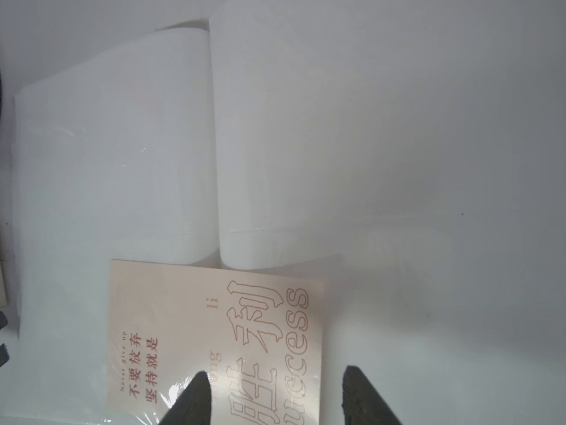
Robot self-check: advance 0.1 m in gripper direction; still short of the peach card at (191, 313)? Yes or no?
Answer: No.
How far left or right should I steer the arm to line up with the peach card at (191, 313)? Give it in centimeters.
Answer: Left by 4.4 cm.
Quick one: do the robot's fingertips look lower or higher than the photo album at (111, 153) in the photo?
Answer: Lower.
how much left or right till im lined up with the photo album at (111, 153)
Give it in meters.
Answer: Left by 0.114 m.
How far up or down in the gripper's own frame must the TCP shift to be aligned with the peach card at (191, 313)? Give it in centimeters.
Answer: Down by 3.6 cm.
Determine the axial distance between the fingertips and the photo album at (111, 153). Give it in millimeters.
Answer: 143 mm.
